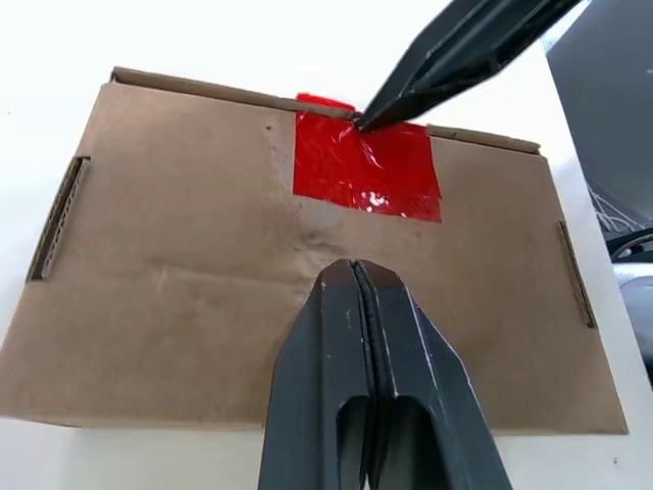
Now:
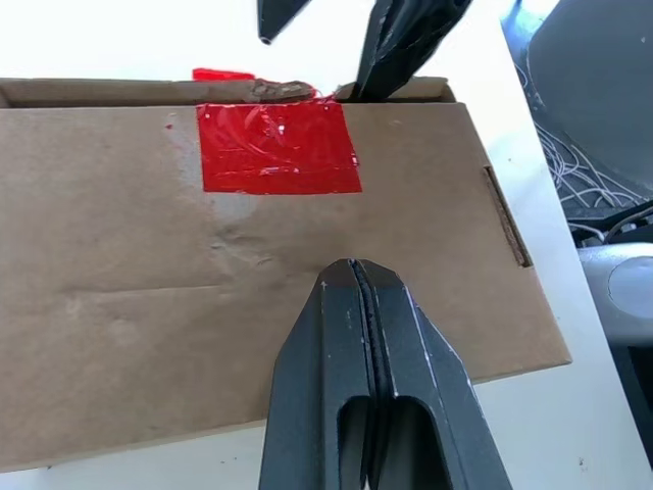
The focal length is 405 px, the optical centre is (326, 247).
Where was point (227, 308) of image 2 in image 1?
[290, 309]
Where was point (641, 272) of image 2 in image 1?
[642, 297]
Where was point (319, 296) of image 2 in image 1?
on the gripper
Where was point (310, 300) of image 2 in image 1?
on the gripper
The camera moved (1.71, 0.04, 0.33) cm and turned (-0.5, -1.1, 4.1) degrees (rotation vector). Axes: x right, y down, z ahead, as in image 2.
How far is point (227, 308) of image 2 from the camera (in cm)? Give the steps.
In image 1: (290, 309)
Lens distortion: small
With the camera's turn undone = (290, 309) rotated by (0.5, 1.1, -4.1) degrees = (302, 307)
Parallax in x = 302 - 227 = 75 px
Pixels from centre = 302 - 326 = -24 px
Depth = (focal length × move right - pixels from centre × move ahead) / parallax = (405 × 1.71 - (-24) × 0.33) / 75 = (692.55 - (-7.92)) / 75 = 700.47 / 75 = 9.3 cm
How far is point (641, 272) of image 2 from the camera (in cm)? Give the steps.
In image 1: (642, 297)
Lens distortion: too large to triangulate
Depth ≈ 33.9 cm
